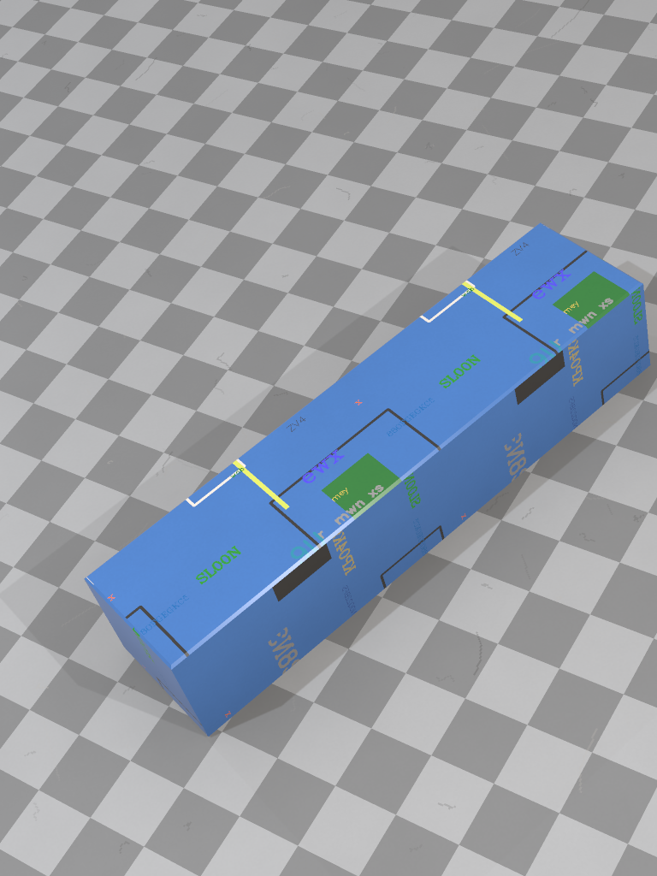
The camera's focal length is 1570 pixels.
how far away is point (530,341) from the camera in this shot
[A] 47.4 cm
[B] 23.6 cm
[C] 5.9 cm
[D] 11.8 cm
A
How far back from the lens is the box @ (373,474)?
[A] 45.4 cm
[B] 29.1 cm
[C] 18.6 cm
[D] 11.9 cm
A
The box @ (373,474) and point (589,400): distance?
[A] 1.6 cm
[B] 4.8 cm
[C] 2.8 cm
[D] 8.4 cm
D
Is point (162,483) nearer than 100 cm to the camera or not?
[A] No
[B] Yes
B
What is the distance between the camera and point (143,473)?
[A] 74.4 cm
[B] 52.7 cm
B
